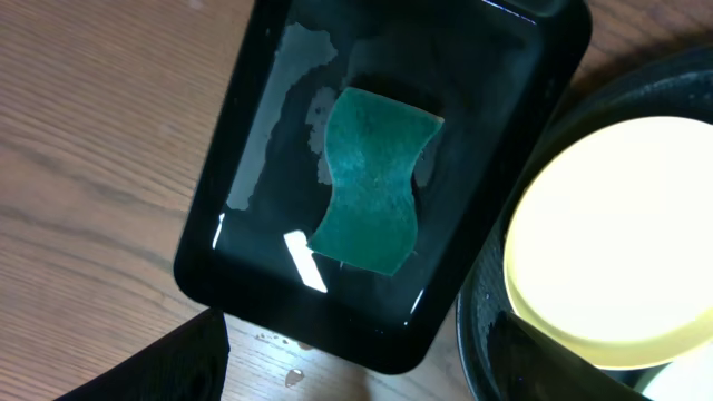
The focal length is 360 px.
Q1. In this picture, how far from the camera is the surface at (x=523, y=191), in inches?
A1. That's 10.2 inches.

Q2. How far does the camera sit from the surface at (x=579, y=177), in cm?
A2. About 25.8 centimetres.

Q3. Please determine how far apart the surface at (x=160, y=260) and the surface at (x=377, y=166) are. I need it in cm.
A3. ~19.1 centimetres

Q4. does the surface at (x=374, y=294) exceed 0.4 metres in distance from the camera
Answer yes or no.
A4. no

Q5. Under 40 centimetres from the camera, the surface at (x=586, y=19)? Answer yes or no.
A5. yes

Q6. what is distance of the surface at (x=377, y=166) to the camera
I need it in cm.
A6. The camera is 23.6 centimetres from the surface at (x=377, y=166).

